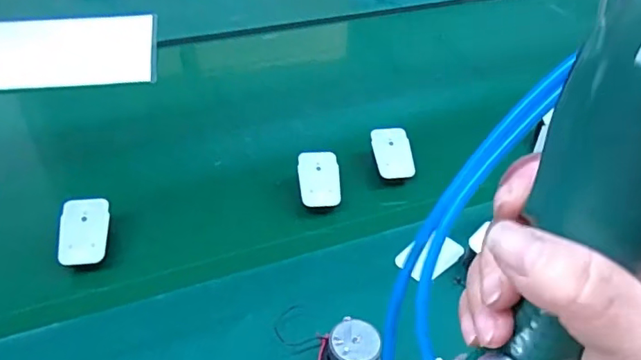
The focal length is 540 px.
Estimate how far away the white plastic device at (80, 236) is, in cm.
53.9
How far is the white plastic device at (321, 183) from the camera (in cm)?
61.6
